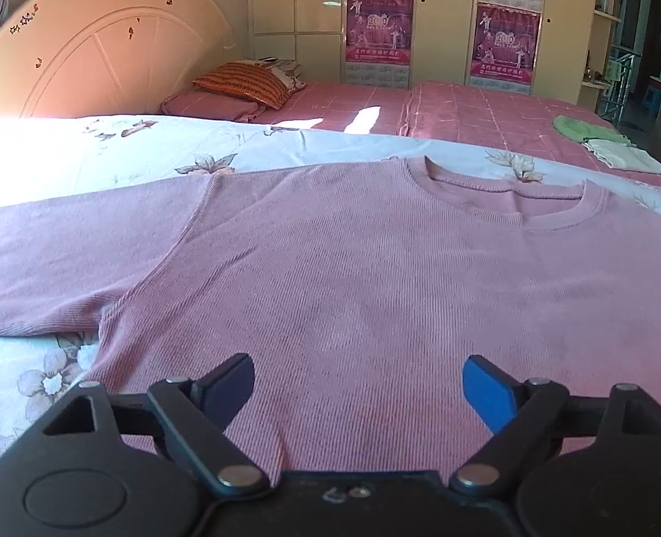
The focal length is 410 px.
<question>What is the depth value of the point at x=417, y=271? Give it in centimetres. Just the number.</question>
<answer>24.9</answer>
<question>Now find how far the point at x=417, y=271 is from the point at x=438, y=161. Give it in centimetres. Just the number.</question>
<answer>17.7</answer>
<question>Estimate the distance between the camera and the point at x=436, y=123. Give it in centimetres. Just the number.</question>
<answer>119.0</answer>
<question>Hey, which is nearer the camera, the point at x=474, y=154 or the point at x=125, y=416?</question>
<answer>point at x=125, y=416</answer>
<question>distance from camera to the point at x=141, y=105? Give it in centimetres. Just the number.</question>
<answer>129.5</answer>
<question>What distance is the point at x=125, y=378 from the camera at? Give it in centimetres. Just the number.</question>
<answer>18.6</answer>
